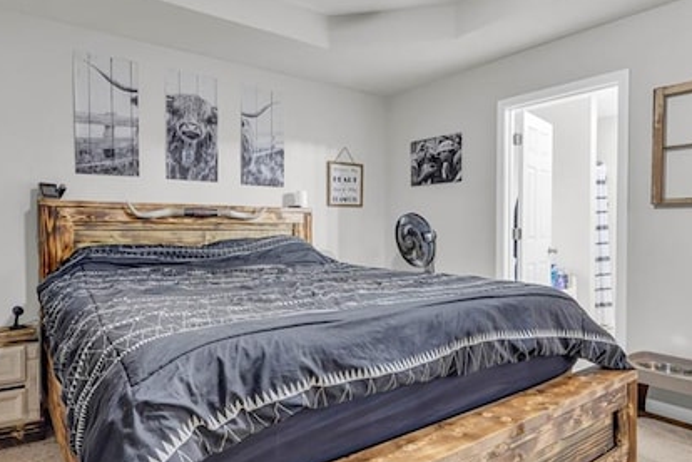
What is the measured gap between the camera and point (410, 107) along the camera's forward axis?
15.1 feet

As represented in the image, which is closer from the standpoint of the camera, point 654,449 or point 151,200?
point 654,449

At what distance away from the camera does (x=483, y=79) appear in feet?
13.1

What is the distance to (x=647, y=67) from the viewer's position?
3126 millimetres

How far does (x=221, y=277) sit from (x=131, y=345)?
1.36 metres

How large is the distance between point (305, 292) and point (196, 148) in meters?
2.03

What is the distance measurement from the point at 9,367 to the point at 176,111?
202cm

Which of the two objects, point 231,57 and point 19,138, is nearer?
point 19,138

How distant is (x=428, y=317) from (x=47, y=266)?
230 centimetres

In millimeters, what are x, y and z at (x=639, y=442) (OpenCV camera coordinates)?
(1474, 1087, 2593)

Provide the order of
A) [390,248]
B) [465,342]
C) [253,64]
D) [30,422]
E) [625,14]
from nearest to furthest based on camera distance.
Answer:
1. [465,342]
2. [30,422]
3. [625,14]
4. [253,64]
5. [390,248]

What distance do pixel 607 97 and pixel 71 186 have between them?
530 cm

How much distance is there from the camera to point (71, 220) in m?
2.66

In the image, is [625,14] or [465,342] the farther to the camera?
[625,14]

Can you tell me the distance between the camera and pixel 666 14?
3059 millimetres

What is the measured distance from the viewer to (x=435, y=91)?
436 cm

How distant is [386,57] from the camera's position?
373 cm

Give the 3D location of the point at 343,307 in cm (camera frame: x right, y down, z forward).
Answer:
(-2, 25, 154)

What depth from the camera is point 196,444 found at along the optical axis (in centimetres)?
94

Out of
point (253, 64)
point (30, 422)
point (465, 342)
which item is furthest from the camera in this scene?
point (253, 64)

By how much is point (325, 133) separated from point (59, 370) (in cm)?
324

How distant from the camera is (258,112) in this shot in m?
3.81

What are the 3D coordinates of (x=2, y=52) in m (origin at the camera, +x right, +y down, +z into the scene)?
(-2.11, -1.09, 2.60)
